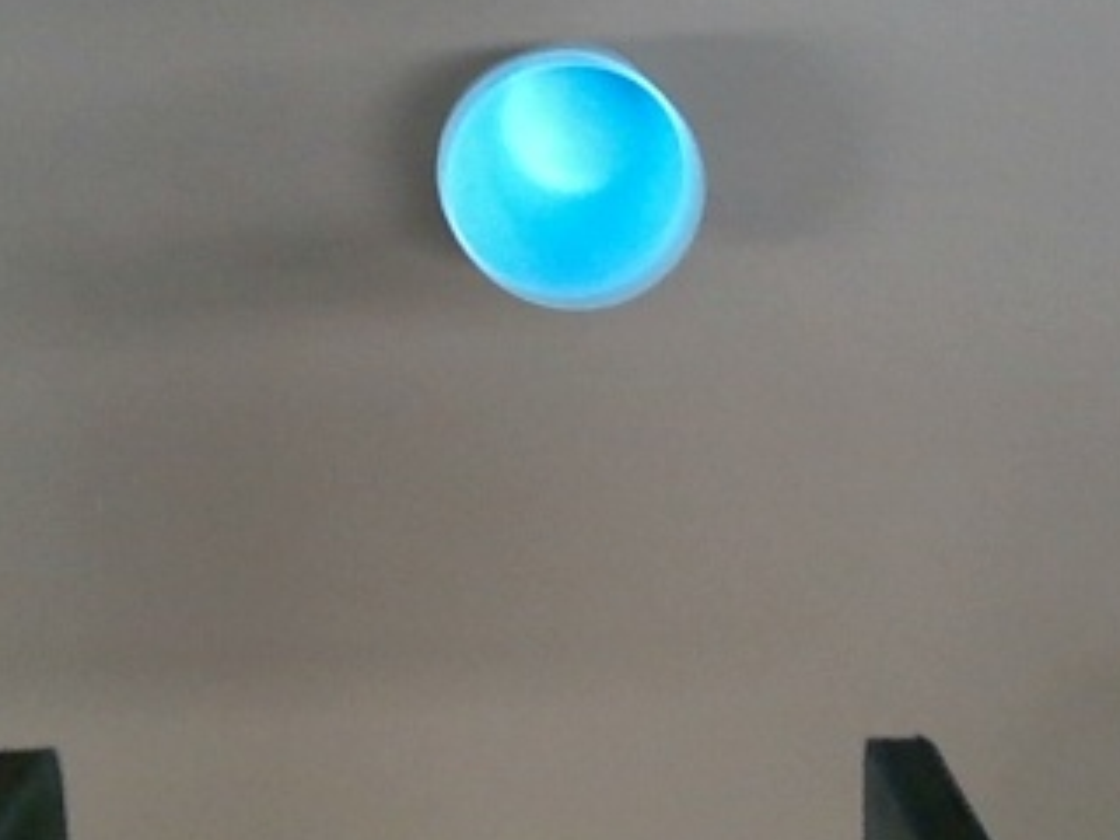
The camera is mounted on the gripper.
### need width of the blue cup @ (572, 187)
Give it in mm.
approx. 86 millimetres

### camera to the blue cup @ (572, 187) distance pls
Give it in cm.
approx. 45.2 centimetres

